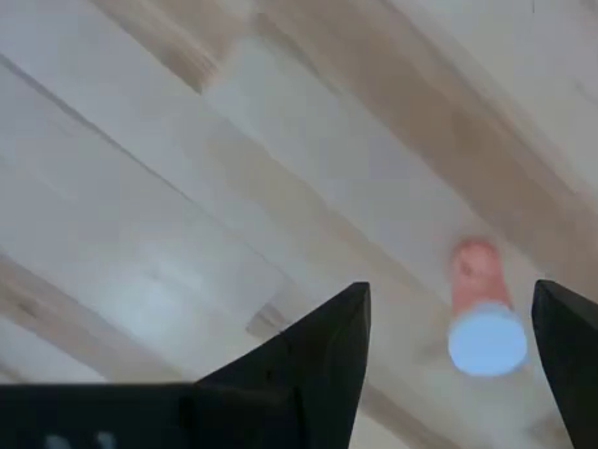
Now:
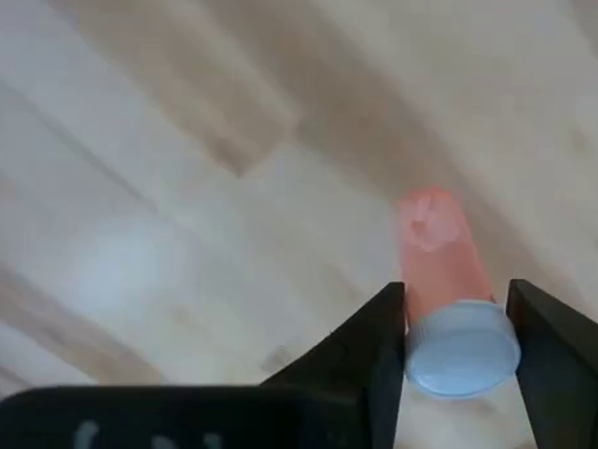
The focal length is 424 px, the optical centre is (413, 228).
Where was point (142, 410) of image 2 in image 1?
on the gripper
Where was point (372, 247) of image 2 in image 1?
[368, 166]
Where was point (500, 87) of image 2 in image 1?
out of view
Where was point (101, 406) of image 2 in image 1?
on the gripper
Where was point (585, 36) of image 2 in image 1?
out of view
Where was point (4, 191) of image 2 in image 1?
out of view
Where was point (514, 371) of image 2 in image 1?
on the gripper
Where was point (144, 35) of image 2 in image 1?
out of view
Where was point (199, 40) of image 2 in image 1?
out of view
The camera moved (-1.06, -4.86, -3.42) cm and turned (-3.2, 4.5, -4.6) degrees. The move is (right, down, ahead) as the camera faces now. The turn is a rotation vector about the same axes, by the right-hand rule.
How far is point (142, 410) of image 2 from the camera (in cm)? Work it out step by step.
In image 1: it moves with the camera, so can't triangulate
Depth by eye ≈ 3.6 cm
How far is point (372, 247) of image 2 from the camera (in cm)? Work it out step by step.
In image 1: (368, 166)
Lens distortion: small
Without the rotation = (368, 166) rotated by (3.2, -4.5, 4.6) degrees = (340, 136)
Shift in y = 136 - 247 = -111 px
Pixels from centre = 136 - 228 = -92 px
Depth = (focal length × move down - pixels from centre × move ahead) / shift = (424 × (-4.86) - (-92) × (-3.42)) / (-111) = (-2060.64 - 314.64) / (-111) = -2375.28 / (-111) = 21.4 cm
